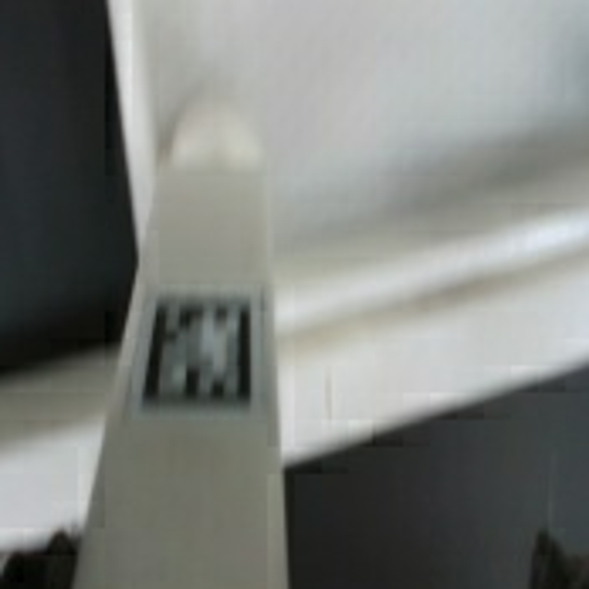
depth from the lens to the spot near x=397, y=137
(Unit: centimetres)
20.0 cm
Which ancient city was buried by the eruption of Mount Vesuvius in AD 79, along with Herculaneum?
Pompeii
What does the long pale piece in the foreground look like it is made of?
It looks like smooth, matte plastic, though the blur makes it hard to be certain.
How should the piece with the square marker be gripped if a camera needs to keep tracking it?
Hold it by its plain sides so that the printed marker stays uncovered and facing the camera.
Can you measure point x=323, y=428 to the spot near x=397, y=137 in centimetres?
6.6 cm
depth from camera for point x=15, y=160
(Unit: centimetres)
18.1 cm
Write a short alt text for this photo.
A blurry close-up of a long, pale tapered piece with a square black-and-white marker, in front of a white object and dark areas.
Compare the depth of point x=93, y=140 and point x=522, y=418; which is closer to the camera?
point x=93, y=140
